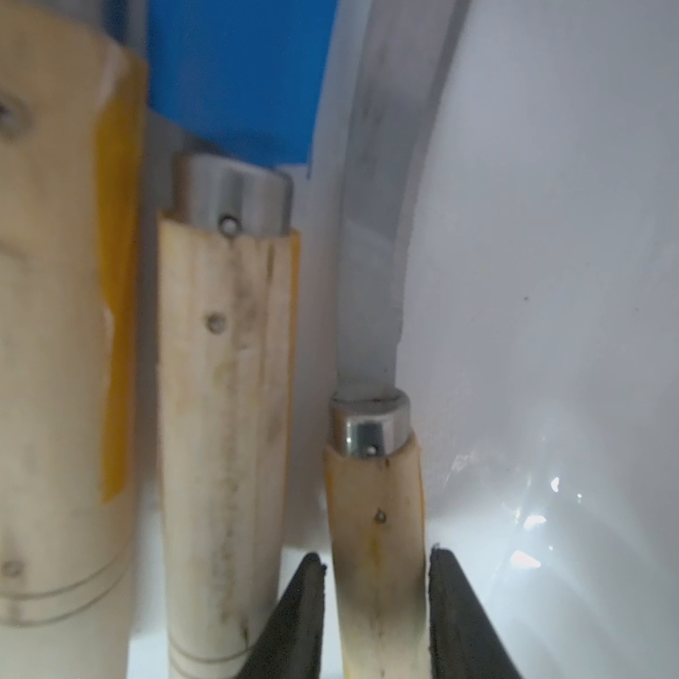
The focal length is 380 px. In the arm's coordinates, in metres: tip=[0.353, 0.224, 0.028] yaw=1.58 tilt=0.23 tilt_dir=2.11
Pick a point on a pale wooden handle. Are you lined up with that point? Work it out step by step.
Pale wooden handle: pixel (374, 489)
Going straight down, the gripper lands at: (354, 568)
Gap right in the image ≈ 0.003 m
Gap up in the image ≈ 0.026 m
Image right, in the arm's axes = (cos(yaw), sin(yaw)) = (cos(1.58), sin(1.58)) = (-0.009, 1.000)
Image up, in the arm's axes = (-sin(yaw), cos(yaw)) = (-1.000, -0.009)
Move = gap right * image right + gap up * image up = 0.003 * (-0.009, 1.000) + 0.026 * (-1.000, -0.009) = (-0.026, 0.003) m
Target = tip + move = (0.353, 0.224) + (-0.026, 0.003) = (0.327, 0.227) m
Distance to move = sqrt((-0.026)^2 + 0.003^2) = 0.026 m
Lined up (within 0.02 m)? 0.026 >= 0.02, so no
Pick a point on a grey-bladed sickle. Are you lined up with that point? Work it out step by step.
Grey-bladed sickle: pixel (386, 102)
Going straight down, the gripper lands at: (354, 568)
Gap right in the image ≈ 0.007 m
Gap up in the image ≈ 0.097 m
Image right, in the arm's axes = (cos(yaw), sin(yaw)) = (cos(1.58), sin(1.58)) = (-0.009, 1.000)
Image up, in the arm's axes = (-sin(yaw), cos(yaw)) = (-1.000, -0.009)
Move = gap right * image right + gap up * image up = 0.007 * (-0.009, 1.000) + 0.097 * (-1.000, -0.009) = (-0.097, 0.006) m
Target = tip + move = (0.353, 0.224) + (-0.097, 0.006) = (0.256, 0.230) m
Distance to move = sqrt((-0.097)^2 + 0.006^2) = 0.097 m
Lined up (within 0.02 m)? 0.097 >= 0.02, so no
